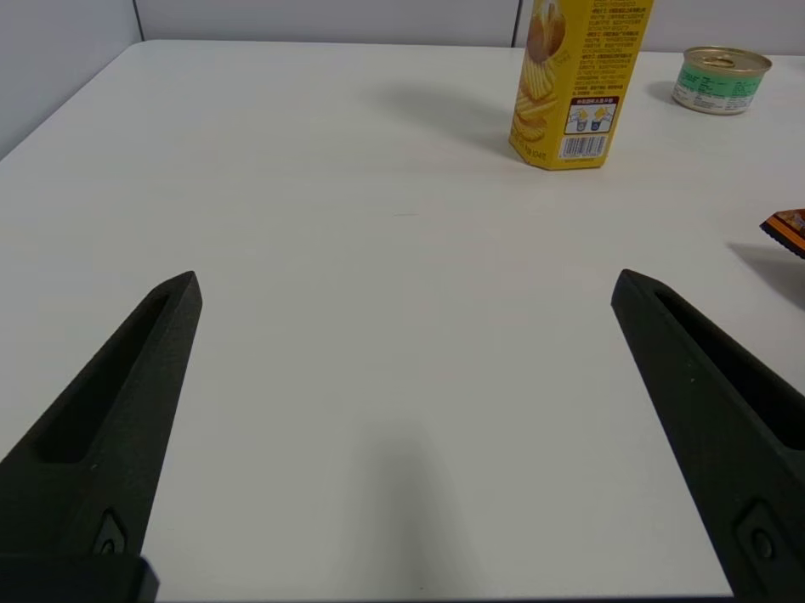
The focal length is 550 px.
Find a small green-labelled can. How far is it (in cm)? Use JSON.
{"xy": [722, 73], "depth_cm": 44.1}
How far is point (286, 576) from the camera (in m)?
0.172
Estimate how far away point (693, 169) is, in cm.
38.6
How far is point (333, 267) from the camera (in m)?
0.292
